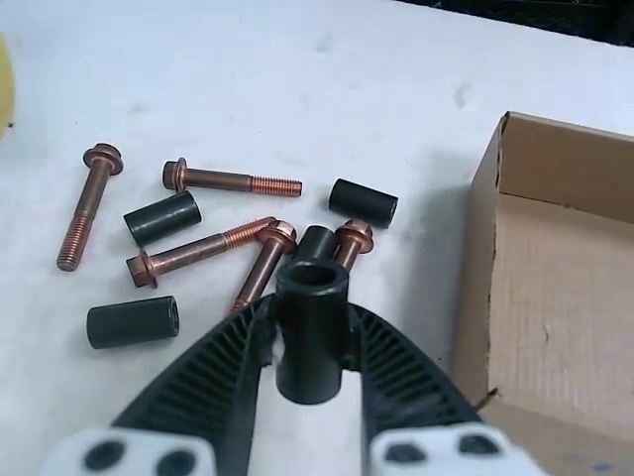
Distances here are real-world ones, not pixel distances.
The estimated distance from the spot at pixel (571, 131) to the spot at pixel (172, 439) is 0.23 m.
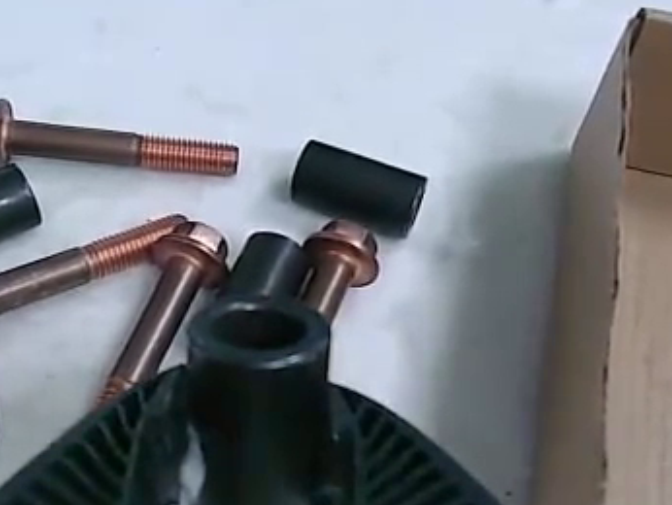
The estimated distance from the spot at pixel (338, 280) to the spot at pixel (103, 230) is 0.06 m.
